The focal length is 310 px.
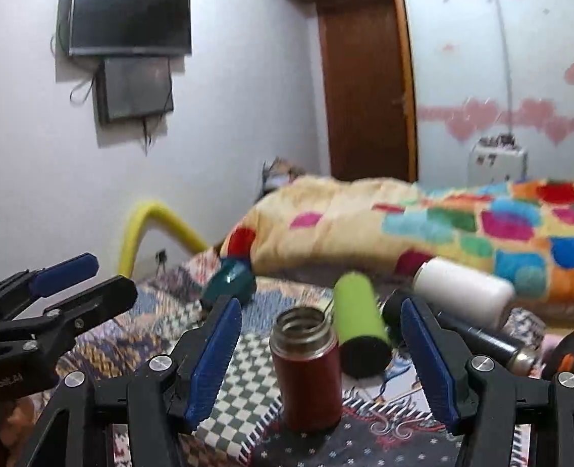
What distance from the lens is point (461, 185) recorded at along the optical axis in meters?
1.98

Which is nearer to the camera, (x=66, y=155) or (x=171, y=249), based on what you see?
(x=66, y=155)

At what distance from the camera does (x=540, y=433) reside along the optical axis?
0.04m

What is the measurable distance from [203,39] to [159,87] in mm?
541

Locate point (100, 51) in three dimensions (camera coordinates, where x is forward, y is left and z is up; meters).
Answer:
(0.986, 0.820, 0.754)

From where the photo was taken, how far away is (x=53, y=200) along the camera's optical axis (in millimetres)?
1021

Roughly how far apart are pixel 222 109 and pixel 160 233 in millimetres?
866

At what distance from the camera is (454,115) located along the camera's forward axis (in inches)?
72.64

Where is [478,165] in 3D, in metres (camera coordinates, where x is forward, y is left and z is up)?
(1.568, -1.123, 0.402)

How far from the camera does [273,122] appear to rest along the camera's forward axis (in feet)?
7.71

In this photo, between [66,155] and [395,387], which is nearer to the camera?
[395,387]

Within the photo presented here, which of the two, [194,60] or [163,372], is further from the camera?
[194,60]

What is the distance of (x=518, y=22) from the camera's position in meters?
1.31

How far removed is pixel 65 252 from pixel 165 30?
114.7cm

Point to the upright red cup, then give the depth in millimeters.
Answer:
[307,387], 247 millimeters

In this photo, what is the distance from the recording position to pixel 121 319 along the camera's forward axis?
61.8 cm

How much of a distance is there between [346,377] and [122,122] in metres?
1.42

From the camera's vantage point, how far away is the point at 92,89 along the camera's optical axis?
1.08m
